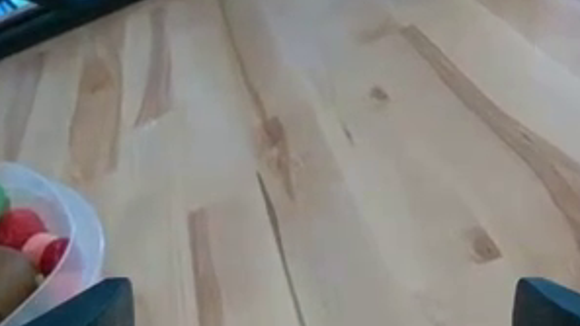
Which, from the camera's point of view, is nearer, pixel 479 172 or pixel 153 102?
pixel 479 172

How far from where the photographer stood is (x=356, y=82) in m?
0.400

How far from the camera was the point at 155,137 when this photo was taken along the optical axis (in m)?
0.431

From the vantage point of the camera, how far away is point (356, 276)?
271 millimetres

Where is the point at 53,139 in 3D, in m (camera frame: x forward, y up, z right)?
(0.484, 0.017, -0.180)

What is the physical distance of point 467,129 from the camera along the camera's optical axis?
327 mm

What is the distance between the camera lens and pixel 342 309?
0.259 meters

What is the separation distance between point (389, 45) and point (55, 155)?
0.249 metres

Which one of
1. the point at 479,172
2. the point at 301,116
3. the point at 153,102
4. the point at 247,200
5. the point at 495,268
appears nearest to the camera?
the point at 495,268

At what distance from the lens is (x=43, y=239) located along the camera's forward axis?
1.036 ft

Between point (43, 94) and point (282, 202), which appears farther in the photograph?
point (43, 94)

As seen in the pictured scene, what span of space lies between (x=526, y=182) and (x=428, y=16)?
0.628 feet

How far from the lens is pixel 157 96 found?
1.581 feet

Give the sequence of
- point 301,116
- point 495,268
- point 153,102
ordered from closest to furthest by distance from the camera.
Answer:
point 495,268
point 301,116
point 153,102

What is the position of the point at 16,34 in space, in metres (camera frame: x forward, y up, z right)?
(0.681, 0.137, -0.291)

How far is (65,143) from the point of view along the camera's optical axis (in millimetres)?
470

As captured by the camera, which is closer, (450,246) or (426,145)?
(450,246)

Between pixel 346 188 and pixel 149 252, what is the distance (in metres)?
0.108

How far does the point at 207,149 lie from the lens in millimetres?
396

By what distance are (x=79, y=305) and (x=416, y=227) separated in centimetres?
21.0

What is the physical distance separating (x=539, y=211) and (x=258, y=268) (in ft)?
0.413

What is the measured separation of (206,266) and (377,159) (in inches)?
4.10

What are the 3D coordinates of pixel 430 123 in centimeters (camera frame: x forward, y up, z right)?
(34.1, 2.0, 7.5)
